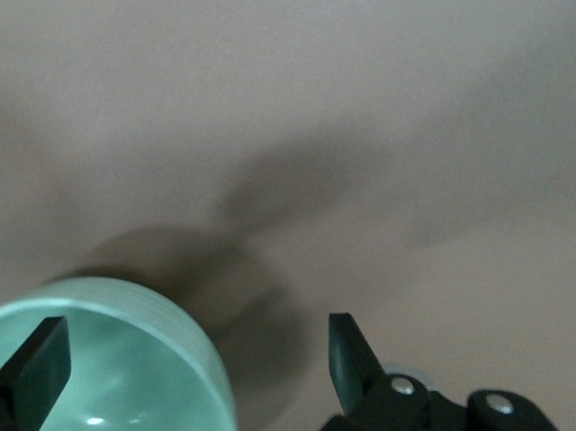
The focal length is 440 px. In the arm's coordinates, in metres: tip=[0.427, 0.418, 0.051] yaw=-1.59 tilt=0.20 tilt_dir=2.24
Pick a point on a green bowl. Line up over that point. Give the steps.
Green bowl: at (147, 367)
Where the gripper would land: (223, 253)
Gap right in the image: about -0.034 m
Gap up in the image: about -0.051 m
Image right, in the arm's axes = (cos(yaw), sin(yaw)) = (cos(-1.59), sin(-1.59)) = (-0.019, -1.000)
Image up, in the arm's axes = (-sin(yaw), cos(yaw)) = (1.000, -0.019)
Move = gap right * image right + gap up * image up = -0.034 * (-0.019, -1.000) + (-0.051) * (1.000, -0.019) = (-0.050, 0.035) m
New position = tip + move = (0.427, 0.418) + (-0.050, 0.035) = (0.377, 0.453) m
Distance to move = sqrt((-0.050)^2 + 0.035^2) = 0.061 m
Lined up before the move (within 0.02 m)? 0.061 >= 0.02, so no
